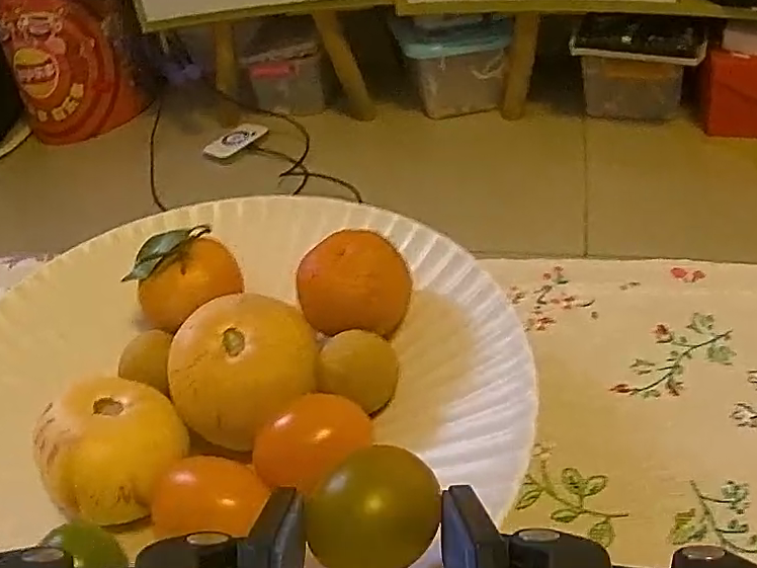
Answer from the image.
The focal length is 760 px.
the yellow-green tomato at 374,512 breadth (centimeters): 2.9
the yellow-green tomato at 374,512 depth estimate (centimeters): 14.5
